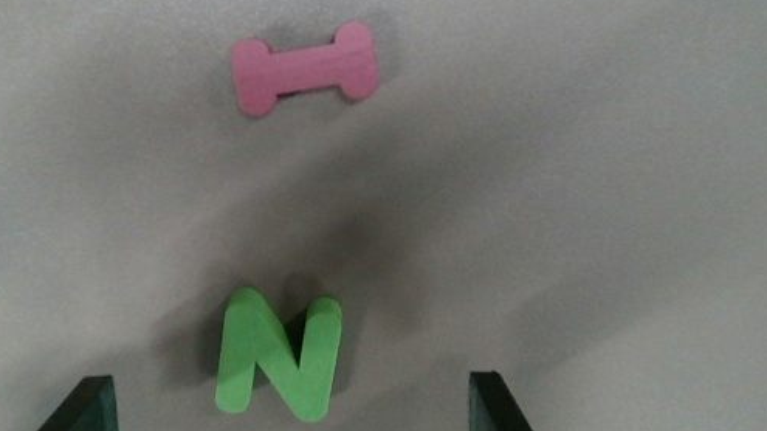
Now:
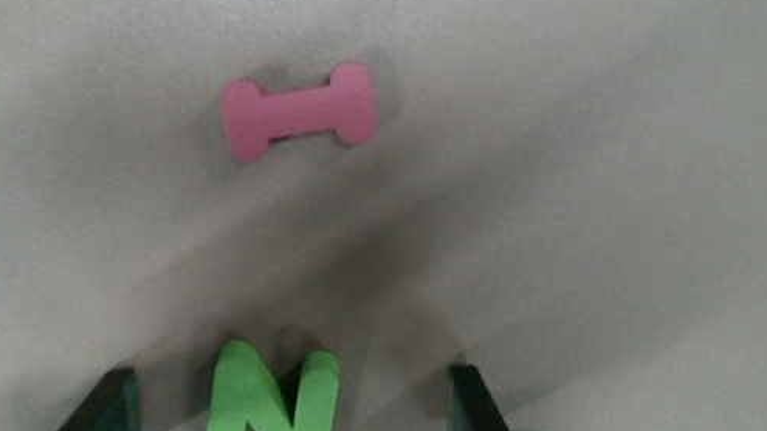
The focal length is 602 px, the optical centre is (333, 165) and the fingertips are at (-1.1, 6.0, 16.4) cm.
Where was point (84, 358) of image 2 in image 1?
[91, 328]
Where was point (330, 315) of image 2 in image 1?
[335, 263]
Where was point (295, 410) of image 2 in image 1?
[300, 352]
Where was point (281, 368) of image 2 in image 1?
[288, 311]
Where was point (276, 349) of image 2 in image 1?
[283, 295]
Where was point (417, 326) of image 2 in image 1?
[417, 276]
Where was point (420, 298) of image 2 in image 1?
[421, 249]
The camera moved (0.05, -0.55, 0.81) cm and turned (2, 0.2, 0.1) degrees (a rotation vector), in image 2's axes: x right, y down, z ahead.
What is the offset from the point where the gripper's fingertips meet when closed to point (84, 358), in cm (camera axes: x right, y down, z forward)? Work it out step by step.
Match in image 1: (91, 328)
Lens distortion: small
Without the rotation = (91, 328) rotated by (-2, -0.2, -0.1) degrees = (86, 351)
Disparity in y = 351 - 358 = -7 px, too small to triangulate
Depth by eye ≈ 14.4 cm
Right of the camera = (x - centre x) × depth / focal length = (84 - 333) × 14.4 / 602 = -6.0 cm
Down from the camera = (y - centre y) × depth / focal length = (358 - 165) × 14.4 / 602 = 4.6 cm
From the fingertips = (right, down, depth) - fingertips = (-6.0, 4.6, 14.4) - (-1.1, 6.0, 16.4) = (-4.9, -1.4, -2.0) cm
Between the fingers? maybe
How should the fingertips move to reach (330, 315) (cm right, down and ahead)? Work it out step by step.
Match in image 1: (335, 263)
Lens distortion: small
Without the rotation = (335, 263) rotated by (-2, -0.2, -0.1) degrees = (333, 285)
Disparity in y = 285 - 315 = -30 px
Pixels from centre = 285 - 165 = 120 px
Depth = (focal length × move down - pixels from centre × move ahead) / disparity = (602 × (-0.55) - 120 × 0.81) / (-30) = (-331.1 - 97.2) / (-30) = -428.3 / (-30) = 14.3 cm
Right of the camera = (x - centre x) × depth / focal length = (330 - 333) × 14.3 / 602 = -0.1 cm
Down from the camera = (y - centre y) × depth / focal length = (315 - 165) × 14.3 / 602 = 3.6 cm
From the fingertips = (right, down, depth) - fingertips = (-0.1, 3.6, 14.3) - (-1.1, 6.0, 16.4) = (1.0, -2.4, -2.1) cm
Between the fingers? no
